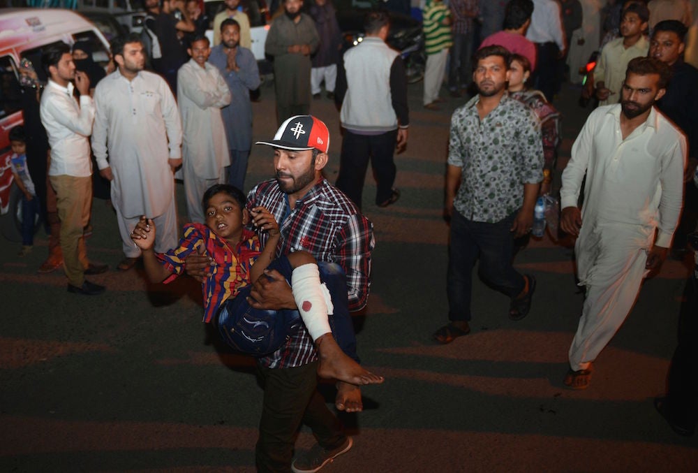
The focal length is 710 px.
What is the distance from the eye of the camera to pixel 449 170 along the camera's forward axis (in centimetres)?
584

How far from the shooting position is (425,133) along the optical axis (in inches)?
482

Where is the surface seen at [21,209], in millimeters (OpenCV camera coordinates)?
(-3732, -310, 8086)

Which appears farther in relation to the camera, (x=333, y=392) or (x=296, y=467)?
(x=333, y=392)

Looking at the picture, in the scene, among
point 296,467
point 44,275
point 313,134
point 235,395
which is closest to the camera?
point 313,134

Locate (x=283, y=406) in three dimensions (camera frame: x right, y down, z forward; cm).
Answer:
(-36, 93, 390)

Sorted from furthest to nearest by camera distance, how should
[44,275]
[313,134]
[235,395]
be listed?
[44,275]
[235,395]
[313,134]

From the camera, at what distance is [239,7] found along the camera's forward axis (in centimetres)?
1385

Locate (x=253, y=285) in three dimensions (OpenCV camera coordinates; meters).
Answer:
(-0.46, 0.24, 3.45)

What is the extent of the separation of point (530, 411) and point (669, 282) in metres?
2.97

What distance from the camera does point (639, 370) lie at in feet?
18.9

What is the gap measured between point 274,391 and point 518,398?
228cm

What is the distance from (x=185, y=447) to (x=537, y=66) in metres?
9.61

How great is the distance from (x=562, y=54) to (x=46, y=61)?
908 centimetres

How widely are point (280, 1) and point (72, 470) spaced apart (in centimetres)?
1291

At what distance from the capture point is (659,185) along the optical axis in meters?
4.92

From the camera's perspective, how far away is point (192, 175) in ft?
25.9

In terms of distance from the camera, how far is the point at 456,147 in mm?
5699

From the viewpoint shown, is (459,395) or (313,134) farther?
(459,395)

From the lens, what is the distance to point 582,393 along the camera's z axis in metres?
5.46

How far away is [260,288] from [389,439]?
207 centimetres

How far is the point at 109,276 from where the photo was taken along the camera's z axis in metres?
7.33
